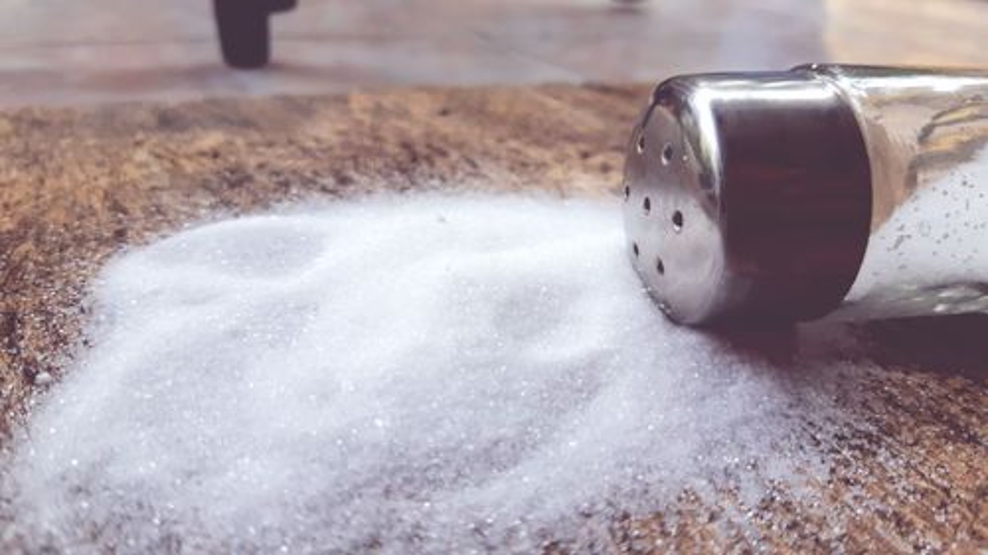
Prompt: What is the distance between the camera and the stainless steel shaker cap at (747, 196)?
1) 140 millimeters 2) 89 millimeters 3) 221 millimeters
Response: 3

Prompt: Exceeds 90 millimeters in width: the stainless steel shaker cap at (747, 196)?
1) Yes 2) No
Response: 2

